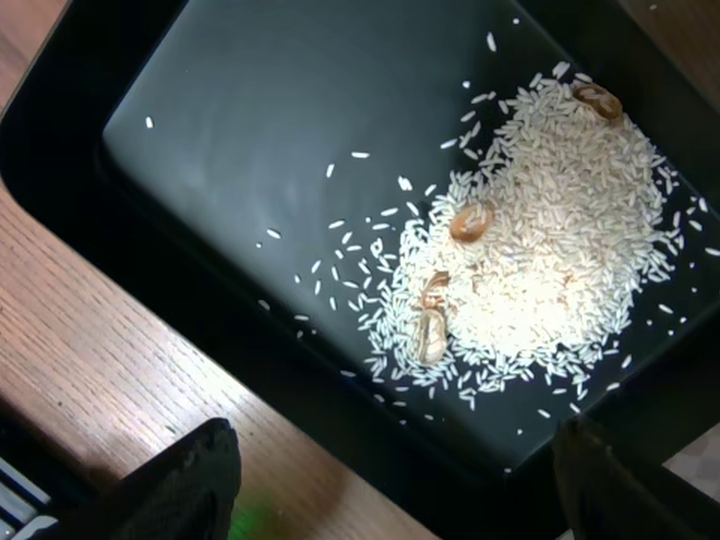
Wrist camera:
Depth estimate for the point at (410,198), please.
Answer: ~20.4 centimeters
What's the depth of the point at (501,266) in this frame?
Answer: ~20.3 centimeters
What's the length of the vector from the point at (413,483) to the point at (230,236)?
Answer: ~13.8 centimeters
What's the depth of the point at (230,236) in this frame?
Answer: ~22.0 centimeters
